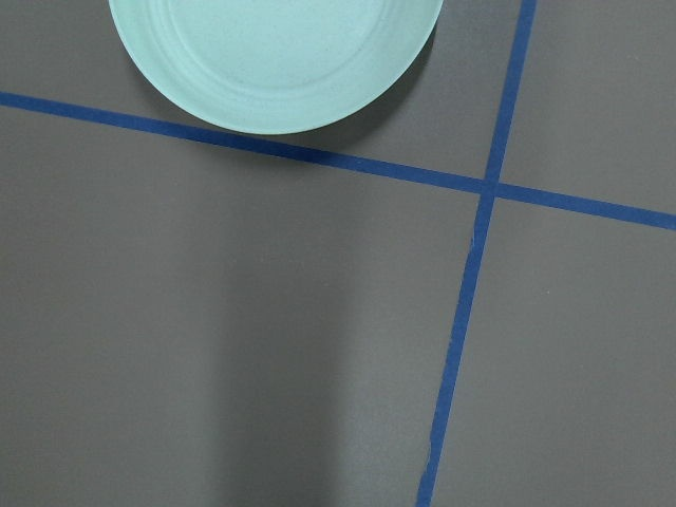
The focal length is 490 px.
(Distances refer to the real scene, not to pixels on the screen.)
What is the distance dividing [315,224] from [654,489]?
30.3 centimetres

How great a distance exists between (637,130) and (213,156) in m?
0.296

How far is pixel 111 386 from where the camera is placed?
1.209 ft

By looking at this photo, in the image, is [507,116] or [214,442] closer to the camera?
[507,116]

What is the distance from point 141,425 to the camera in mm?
368

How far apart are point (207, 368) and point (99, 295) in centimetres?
9.8

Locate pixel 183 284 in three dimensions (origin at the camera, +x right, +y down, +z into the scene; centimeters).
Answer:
(-11.5, 2.4, 36.1)

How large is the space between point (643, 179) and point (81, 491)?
0.471 m

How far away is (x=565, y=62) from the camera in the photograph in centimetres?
33.4

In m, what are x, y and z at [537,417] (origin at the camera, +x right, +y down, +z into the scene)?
(0.141, 0.117, 0.344)

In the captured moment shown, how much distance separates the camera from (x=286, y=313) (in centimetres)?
35.6

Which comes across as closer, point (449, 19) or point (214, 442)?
point (449, 19)

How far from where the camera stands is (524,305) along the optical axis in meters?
0.342

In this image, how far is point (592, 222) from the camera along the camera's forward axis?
0.336m

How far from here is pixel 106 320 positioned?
36.7 cm

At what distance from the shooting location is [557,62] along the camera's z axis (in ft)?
1.097

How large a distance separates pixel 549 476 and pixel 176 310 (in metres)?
0.295

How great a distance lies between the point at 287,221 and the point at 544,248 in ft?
0.597

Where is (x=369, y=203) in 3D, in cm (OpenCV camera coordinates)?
(2.2, -3.5, 34.8)

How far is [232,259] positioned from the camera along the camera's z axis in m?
0.357
